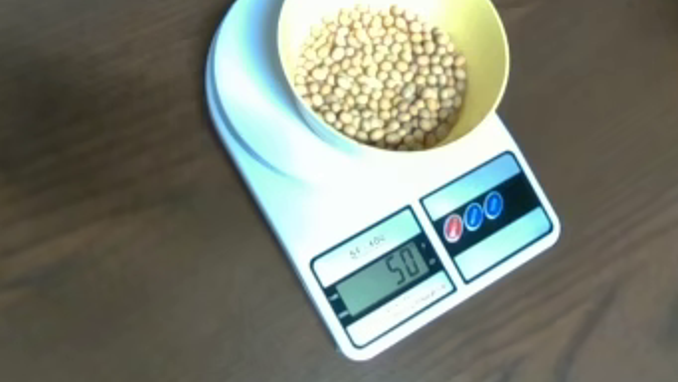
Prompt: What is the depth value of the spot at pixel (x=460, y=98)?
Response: 359 millimeters

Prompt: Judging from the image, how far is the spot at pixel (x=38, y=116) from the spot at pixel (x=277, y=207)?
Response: 151 millimeters

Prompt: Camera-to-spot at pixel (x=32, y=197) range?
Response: 360 millimeters

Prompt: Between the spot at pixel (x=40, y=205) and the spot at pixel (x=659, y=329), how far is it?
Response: 373 millimeters

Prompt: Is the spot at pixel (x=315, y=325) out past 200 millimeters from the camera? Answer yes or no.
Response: yes

